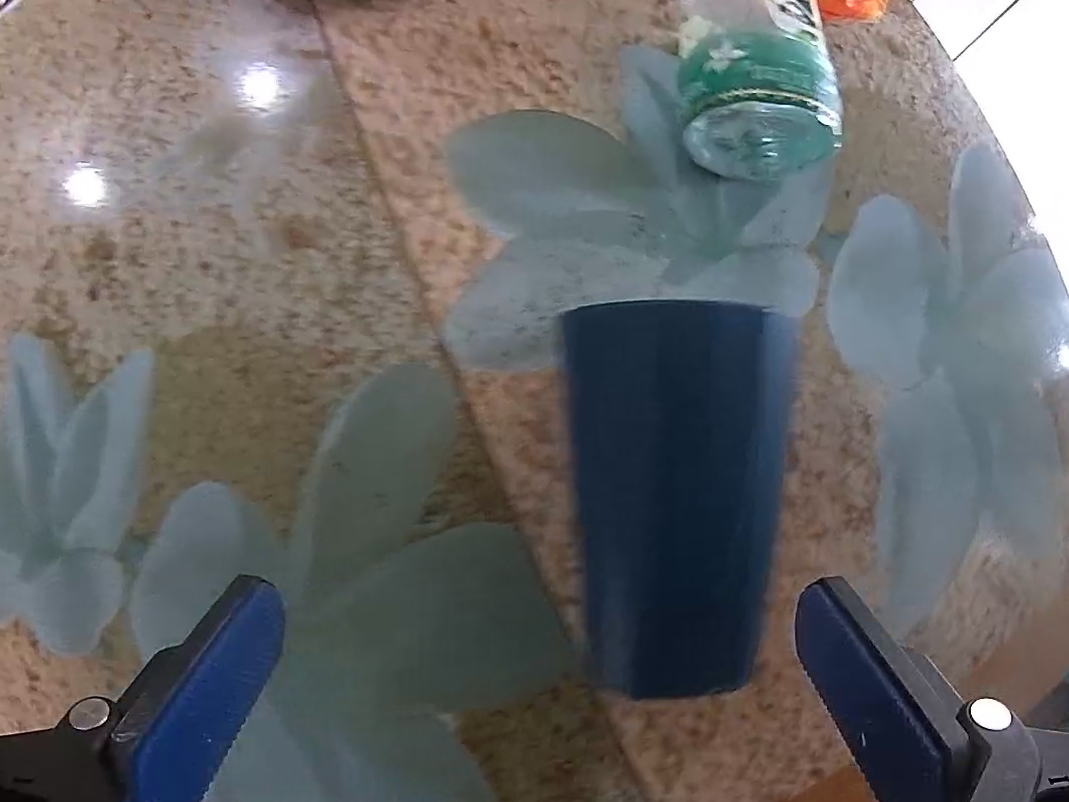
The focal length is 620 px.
How wide is the dark blue cup from the gripper's point of view, in inches?
2.3
How far into the scene is the dark blue cup, counting from the camera, in inches?
6.3
